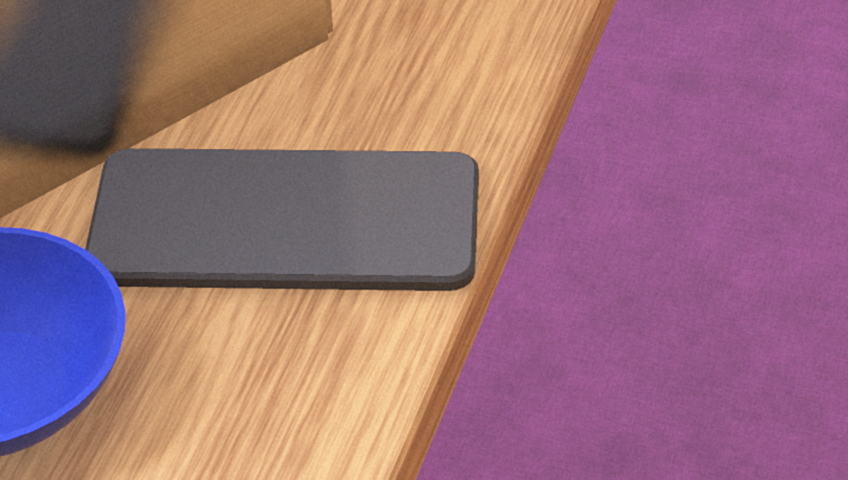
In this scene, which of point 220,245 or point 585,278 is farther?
point 585,278

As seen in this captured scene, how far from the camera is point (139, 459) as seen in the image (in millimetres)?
816

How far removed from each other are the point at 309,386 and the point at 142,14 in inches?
6.96

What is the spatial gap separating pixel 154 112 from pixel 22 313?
12.2cm

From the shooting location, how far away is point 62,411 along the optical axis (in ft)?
2.584

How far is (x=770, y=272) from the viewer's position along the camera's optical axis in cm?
196.2

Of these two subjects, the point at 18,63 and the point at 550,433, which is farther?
the point at 550,433

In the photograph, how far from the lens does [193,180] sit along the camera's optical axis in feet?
2.991

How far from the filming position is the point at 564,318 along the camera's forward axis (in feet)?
6.328

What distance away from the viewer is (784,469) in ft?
5.911

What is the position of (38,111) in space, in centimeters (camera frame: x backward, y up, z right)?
(-89.1, 5.3, -15.8)

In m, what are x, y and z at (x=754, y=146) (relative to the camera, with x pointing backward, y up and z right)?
(-2.080, 0.089, 0.316)

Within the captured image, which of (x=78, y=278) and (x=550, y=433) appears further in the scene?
(x=550, y=433)

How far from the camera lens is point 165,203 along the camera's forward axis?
2.960 ft

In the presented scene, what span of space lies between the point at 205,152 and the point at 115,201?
0.150 ft

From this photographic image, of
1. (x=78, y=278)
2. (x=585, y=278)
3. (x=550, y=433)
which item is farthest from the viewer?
(x=585, y=278)

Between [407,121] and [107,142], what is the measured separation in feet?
0.425

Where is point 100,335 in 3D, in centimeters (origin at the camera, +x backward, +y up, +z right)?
(-83.6, -3.7, -12.4)

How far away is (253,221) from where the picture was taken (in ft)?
2.931

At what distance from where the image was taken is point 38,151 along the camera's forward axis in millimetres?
904

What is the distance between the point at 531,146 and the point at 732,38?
129.9cm

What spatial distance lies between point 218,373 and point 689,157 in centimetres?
127.7

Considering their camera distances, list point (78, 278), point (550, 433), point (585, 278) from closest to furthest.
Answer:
point (78, 278) < point (550, 433) < point (585, 278)
